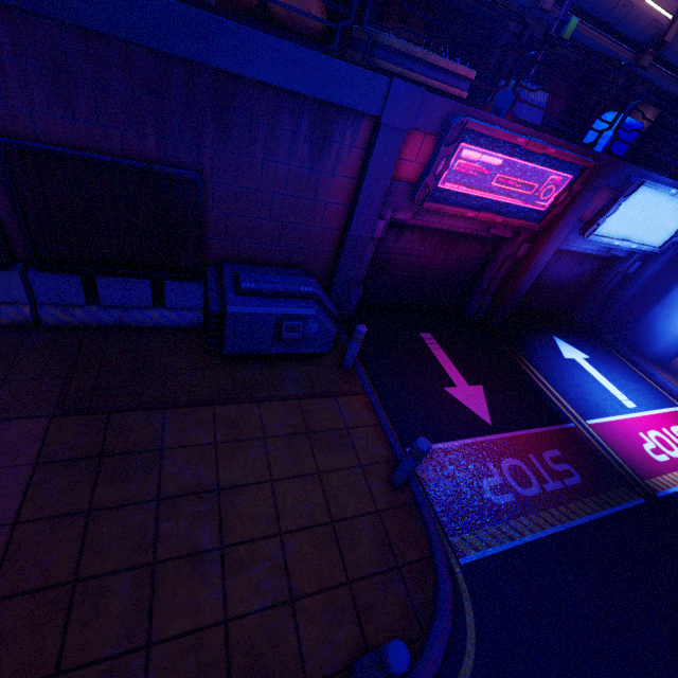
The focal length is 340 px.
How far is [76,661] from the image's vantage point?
303 centimetres

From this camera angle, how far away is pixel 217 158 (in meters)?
5.38

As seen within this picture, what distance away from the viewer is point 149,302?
605 centimetres

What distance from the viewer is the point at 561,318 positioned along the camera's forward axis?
40.7ft

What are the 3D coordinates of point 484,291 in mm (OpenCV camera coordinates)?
(4247, -1374, 9883)

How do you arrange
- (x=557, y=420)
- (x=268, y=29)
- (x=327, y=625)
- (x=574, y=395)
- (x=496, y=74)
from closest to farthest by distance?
1. (x=327, y=625)
2. (x=268, y=29)
3. (x=496, y=74)
4. (x=557, y=420)
5. (x=574, y=395)

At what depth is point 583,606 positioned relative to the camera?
478 cm

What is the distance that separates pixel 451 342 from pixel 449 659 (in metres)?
6.56

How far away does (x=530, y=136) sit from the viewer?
21.1ft

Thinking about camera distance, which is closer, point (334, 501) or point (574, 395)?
point (334, 501)

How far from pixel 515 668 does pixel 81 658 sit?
183 inches

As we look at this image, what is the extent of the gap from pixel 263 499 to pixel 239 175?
503 centimetres

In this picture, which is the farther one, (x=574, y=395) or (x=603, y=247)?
(x=603, y=247)

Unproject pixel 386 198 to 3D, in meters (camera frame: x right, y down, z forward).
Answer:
(0.92, -2.74, 6.62)

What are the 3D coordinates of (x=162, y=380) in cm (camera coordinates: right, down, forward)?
(-287, 68, 551)

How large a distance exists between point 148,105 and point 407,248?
5791 millimetres

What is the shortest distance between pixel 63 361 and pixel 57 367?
0.12 m

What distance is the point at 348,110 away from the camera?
5.48 meters

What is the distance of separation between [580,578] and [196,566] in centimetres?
546

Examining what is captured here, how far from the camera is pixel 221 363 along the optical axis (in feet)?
20.1

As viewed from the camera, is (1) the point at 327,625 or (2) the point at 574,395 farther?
(2) the point at 574,395

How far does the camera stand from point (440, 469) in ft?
19.3

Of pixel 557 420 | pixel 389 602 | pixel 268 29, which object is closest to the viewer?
pixel 389 602
